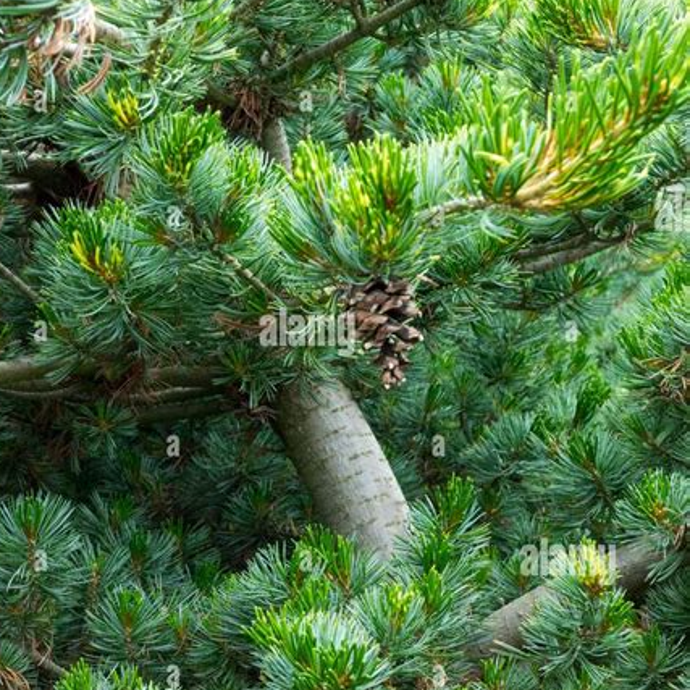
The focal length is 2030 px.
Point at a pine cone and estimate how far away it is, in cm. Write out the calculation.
Pixel: (385, 323)
Endpoints: (375, 278), (399, 383)
Span in the image = √((399 - 375)² + (383 - 278)²) = 108 px
Real span ≈ 6.0 cm
Distance = focal length · real span / span in the image = 2030 · 6.0 / 108 = 112.8 cm
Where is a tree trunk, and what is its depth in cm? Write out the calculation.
Pixel: (341, 464)
Endpoints: (296, 383), (390, 555)
Span in the image = √((390 - 296)² + (555 - 383)²) = 196 px
Real span ≈ 14.0 cm
Distance = focal length · real span / span in the image = 2030 · 14.0 / 196 = 145.0 cm
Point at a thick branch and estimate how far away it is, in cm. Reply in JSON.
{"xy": [380, 18], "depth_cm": 136.2}
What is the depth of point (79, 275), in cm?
125.8
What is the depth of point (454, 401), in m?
1.65
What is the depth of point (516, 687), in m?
1.35
